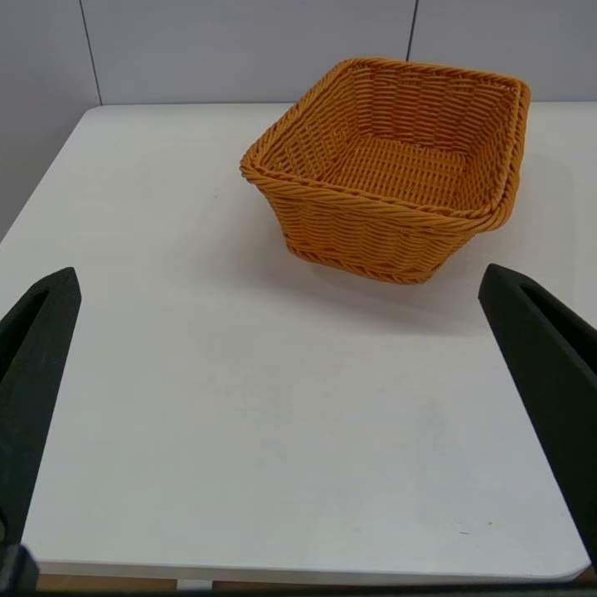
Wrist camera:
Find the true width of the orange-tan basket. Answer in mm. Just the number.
200
